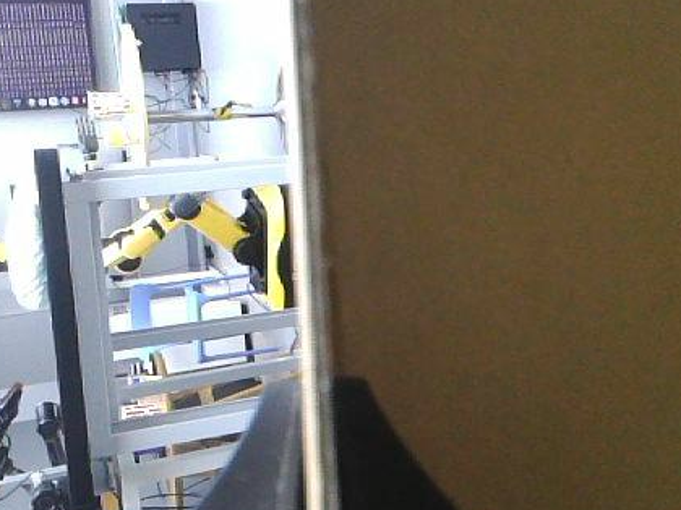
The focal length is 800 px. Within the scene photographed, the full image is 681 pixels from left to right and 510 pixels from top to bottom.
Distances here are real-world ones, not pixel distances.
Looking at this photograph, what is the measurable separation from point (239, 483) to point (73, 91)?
5.552 metres

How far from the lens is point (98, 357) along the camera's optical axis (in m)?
1.693

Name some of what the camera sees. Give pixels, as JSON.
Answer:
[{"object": "brown box", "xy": [560, 235]}]

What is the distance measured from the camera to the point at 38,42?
5.124 meters

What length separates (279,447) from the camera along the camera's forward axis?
0.095 metres

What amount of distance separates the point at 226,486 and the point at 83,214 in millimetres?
1642

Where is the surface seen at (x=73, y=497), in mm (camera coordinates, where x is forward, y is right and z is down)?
(1714, -567, 517)

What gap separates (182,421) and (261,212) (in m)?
1.728

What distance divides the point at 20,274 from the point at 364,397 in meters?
1.768

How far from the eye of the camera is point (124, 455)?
1.838 metres

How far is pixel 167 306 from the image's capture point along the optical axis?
4497 millimetres

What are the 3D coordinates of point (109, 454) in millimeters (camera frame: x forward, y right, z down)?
(1764, -507, 438)

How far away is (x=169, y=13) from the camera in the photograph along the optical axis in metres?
5.207

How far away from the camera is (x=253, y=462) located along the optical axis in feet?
0.302

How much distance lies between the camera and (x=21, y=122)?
16.947 feet
